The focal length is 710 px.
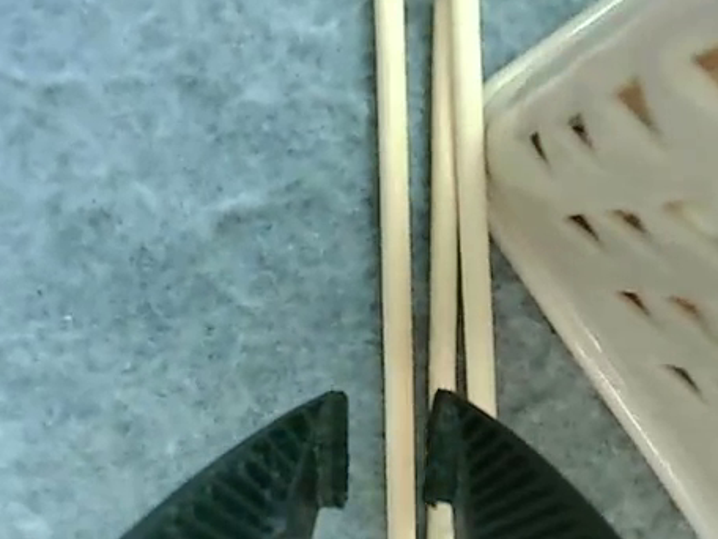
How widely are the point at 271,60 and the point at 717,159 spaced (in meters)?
0.089

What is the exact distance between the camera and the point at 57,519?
13.5 centimetres

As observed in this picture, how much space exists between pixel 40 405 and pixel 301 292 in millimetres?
52

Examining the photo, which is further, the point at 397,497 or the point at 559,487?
the point at 397,497

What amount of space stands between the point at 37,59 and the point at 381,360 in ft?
0.282

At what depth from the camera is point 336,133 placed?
143 mm

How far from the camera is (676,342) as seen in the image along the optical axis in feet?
0.382

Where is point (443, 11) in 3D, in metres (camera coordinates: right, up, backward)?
(0.017, 0.052, -0.145)

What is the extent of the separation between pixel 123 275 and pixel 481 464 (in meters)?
0.075

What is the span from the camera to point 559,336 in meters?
0.152

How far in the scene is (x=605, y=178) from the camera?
0.104 metres

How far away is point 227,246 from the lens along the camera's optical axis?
0.140m

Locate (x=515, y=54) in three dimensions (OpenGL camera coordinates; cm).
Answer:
(3.3, 4.6, -15.0)

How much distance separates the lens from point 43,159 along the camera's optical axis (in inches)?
5.28

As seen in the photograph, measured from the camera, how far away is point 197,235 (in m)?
0.139

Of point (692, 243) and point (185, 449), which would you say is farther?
point (185, 449)
